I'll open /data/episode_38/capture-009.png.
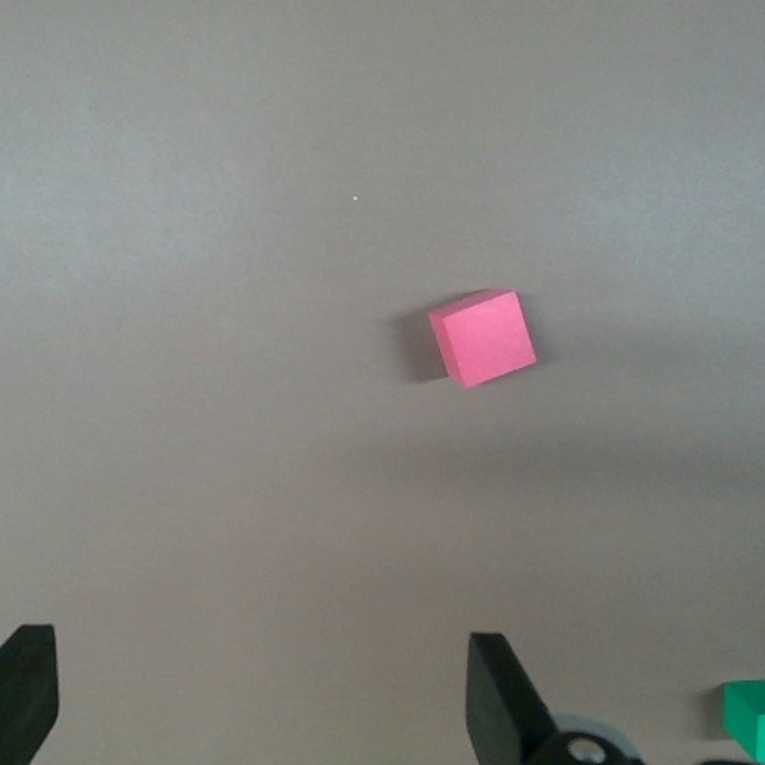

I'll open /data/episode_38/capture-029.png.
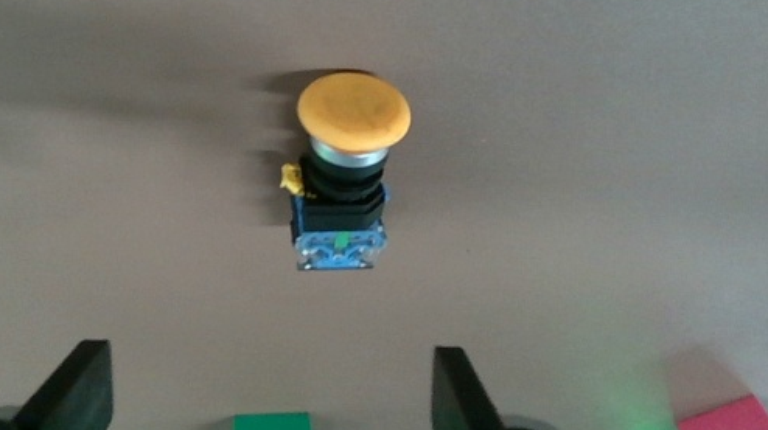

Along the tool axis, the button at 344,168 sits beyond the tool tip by 50 millimetres.
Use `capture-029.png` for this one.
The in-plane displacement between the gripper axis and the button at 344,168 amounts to 22 millimetres right and 54 millimetres up.
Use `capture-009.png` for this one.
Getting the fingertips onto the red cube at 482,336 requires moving 145 millimetres right, 83 millimetres up and 385 millimetres forward.
